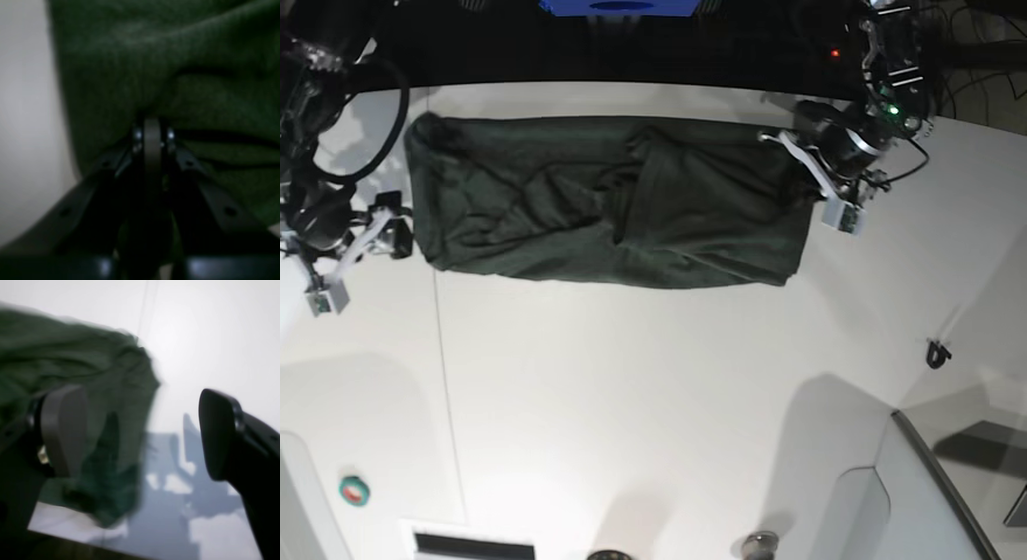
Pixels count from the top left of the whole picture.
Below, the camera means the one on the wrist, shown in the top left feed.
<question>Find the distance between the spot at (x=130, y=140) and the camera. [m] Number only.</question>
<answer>0.102</answer>
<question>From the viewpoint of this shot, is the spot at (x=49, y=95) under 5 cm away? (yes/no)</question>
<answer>no</answer>
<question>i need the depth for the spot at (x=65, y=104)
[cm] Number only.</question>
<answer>12.6</answer>
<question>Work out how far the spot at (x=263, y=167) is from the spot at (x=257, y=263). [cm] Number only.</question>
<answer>11.0</answer>
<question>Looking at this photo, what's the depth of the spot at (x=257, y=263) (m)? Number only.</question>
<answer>0.038</answer>
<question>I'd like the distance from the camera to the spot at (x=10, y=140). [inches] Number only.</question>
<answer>4.9</answer>
